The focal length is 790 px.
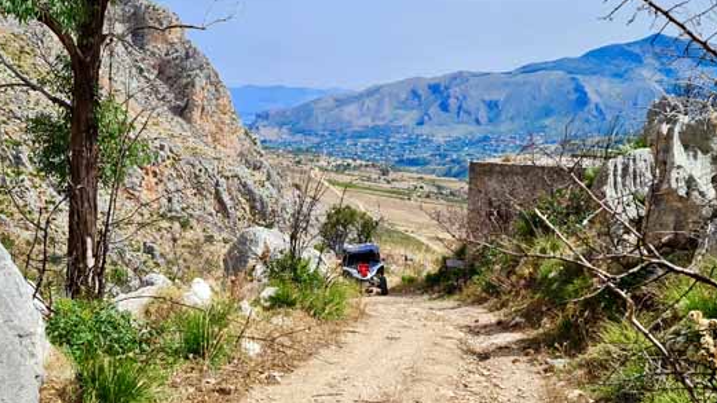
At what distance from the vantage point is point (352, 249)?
74.5 feet

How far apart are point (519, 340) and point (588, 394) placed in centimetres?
351

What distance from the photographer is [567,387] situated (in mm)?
7175

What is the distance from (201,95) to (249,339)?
7385cm

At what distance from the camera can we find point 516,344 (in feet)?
31.9

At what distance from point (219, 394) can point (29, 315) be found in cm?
180

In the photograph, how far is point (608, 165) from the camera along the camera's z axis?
1269 centimetres

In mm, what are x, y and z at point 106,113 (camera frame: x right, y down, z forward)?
(-2624, -914, 8246)

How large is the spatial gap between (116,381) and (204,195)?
50200mm

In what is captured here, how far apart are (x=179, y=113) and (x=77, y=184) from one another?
2853 inches

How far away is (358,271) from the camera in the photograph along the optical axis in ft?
70.8

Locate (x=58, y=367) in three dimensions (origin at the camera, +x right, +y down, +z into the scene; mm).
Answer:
(-2157, 1198, 5614)

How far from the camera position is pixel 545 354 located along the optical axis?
884cm

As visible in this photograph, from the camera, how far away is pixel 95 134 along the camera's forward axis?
7915 millimetres

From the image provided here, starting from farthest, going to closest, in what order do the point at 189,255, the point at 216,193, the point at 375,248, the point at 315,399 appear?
the point at 216,193, the point at 189,255, the point at 375,248, the point at 315,399

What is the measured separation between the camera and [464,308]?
15.6 meters

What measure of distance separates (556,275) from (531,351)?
2.21m

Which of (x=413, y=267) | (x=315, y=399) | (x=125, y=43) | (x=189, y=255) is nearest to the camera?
(x=315, y=399)

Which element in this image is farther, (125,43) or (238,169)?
(238,169)

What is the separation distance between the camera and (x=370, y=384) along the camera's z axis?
287 inches

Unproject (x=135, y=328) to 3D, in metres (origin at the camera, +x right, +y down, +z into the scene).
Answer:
(-1.94, 1.10, 6.82)

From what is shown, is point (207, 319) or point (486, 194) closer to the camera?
point (207, 319)
